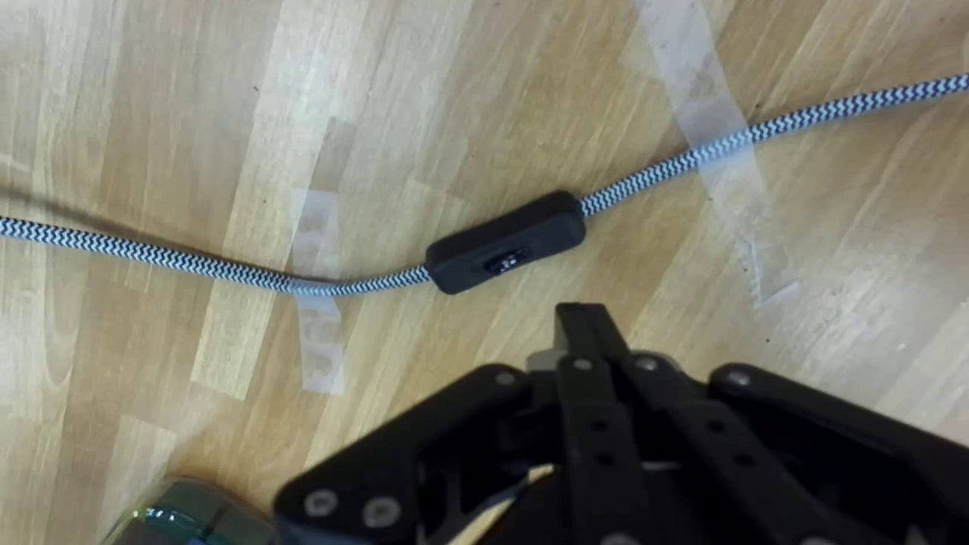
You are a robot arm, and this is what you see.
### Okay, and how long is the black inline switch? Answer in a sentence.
In the real world, the longest dimension of the black inline switch is about 5.6 cm.

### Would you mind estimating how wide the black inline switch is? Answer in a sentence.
The real-world width of the black inline switch is close to 1.9 cm.

